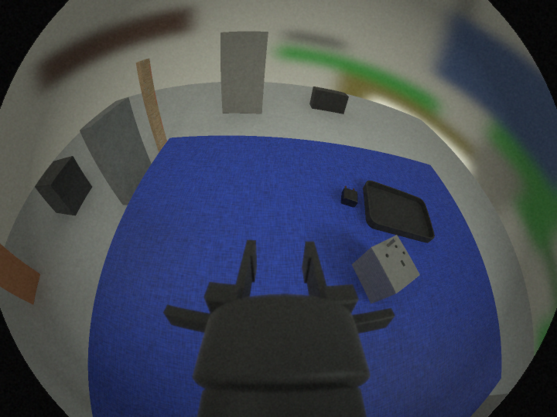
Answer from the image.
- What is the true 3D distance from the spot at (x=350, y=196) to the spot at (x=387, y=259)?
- 16 cm
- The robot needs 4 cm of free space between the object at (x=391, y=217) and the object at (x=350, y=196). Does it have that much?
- nope
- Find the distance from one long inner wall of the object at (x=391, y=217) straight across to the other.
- 12 cm
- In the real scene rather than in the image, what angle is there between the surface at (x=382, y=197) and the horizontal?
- 0 deg
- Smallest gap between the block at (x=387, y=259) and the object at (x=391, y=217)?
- 5 cm
